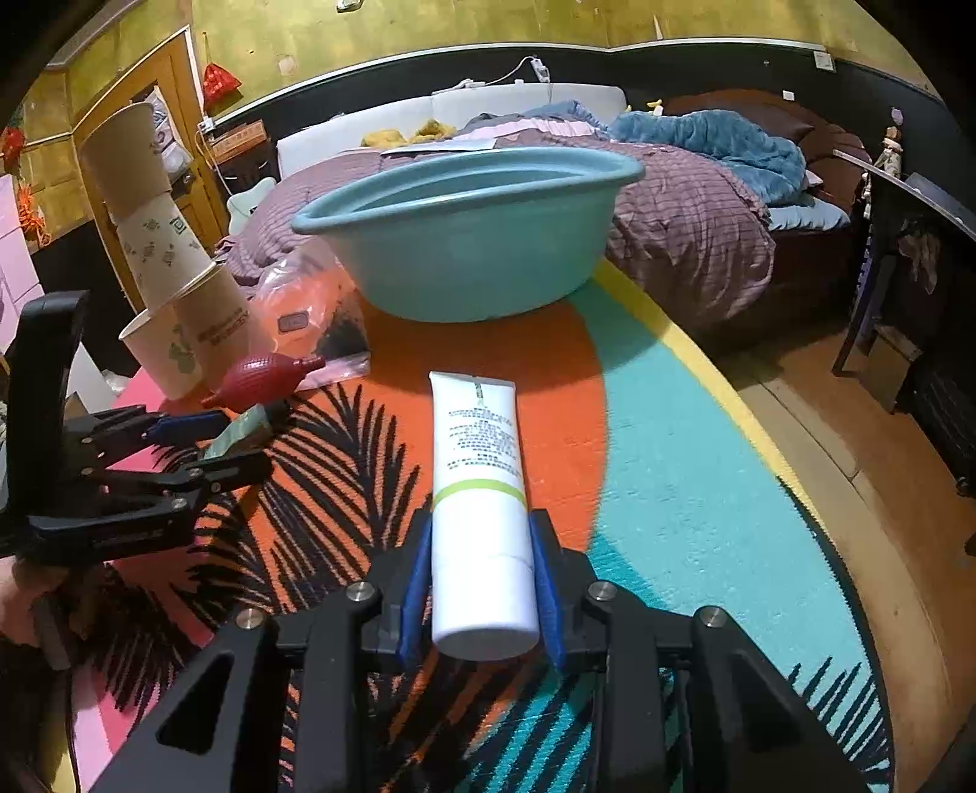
Operator: Give me the signed offset of the brown paper cup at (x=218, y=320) from the camera along each of the axes x forward, y left, z up, in mm.
Robot: (218, 192, 75)
Operator: Along the camera axes (x forward, y left, z up), how far is the white tube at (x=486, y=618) from the camera in each direction? Give signed values in mm.
Robot: (80, -1, -46)
